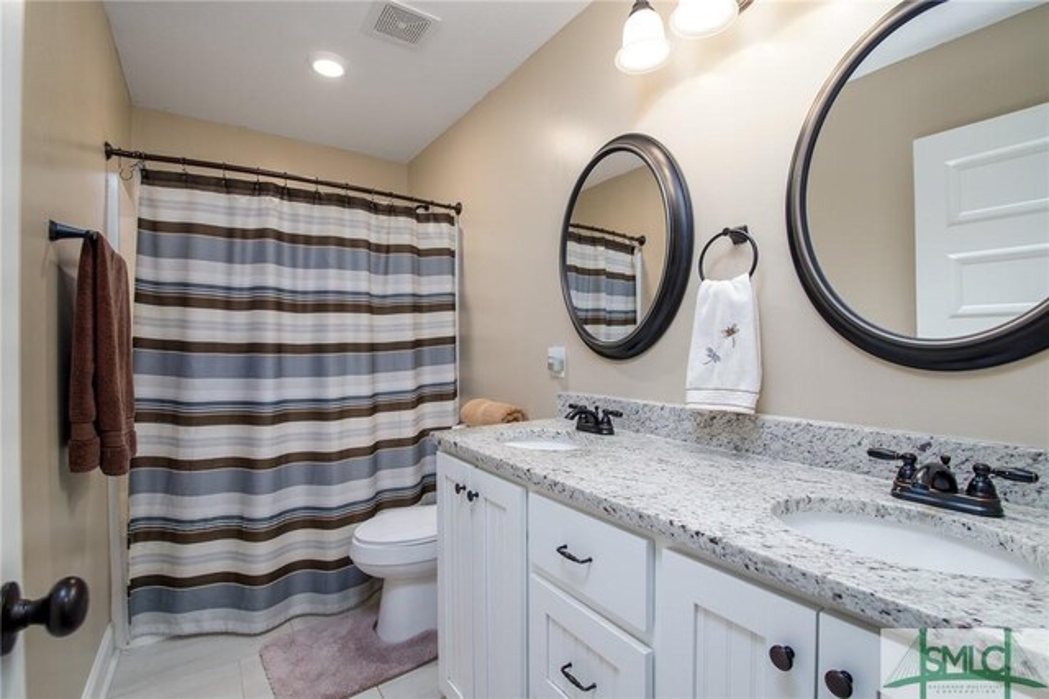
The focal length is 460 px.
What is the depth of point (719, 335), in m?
1.24
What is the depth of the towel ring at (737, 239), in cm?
127.1
